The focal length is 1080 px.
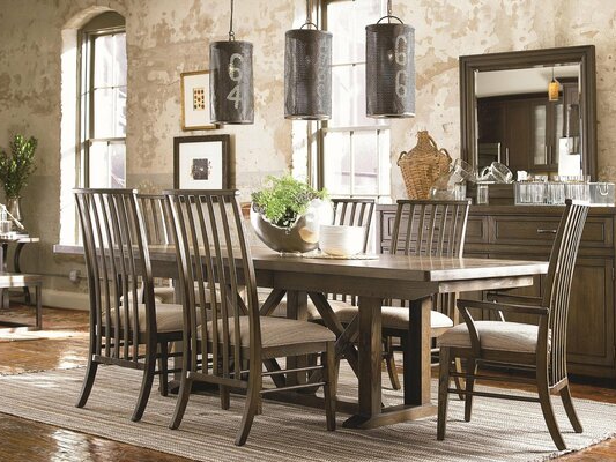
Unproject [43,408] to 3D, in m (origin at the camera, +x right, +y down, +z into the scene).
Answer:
(-1.22, 0.82, 5.00)

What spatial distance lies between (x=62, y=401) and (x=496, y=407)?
81.1 inches

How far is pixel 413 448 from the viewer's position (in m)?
4.14

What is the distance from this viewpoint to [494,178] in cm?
659

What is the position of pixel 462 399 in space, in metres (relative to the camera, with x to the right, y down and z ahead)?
(0.75, 0.81, 5.23)

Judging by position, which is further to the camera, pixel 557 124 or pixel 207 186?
pixel 207 186

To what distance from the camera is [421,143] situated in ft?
22.6

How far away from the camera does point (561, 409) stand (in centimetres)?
497

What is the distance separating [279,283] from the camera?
4560 mm

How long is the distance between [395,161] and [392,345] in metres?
2.23

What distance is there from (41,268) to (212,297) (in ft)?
20.6

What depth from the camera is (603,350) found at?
5.70 meters

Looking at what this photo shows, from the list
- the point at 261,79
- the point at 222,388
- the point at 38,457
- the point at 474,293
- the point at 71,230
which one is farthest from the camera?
the point at 71,230

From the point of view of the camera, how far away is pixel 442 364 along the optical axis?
4.26m

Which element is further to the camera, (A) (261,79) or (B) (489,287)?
(A) (261,79)

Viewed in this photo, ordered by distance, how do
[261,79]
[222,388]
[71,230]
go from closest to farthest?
[222,388] < [261,79] < [71,230]

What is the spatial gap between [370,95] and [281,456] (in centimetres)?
157

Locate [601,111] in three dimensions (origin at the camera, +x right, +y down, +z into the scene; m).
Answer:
(1.68, -0.69, 6.18)

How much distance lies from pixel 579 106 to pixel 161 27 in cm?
399

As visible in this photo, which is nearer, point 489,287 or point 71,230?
point 489,287

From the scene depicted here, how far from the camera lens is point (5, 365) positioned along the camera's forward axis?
20.9 feet

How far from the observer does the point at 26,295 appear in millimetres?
9988

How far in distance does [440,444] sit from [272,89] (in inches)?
172
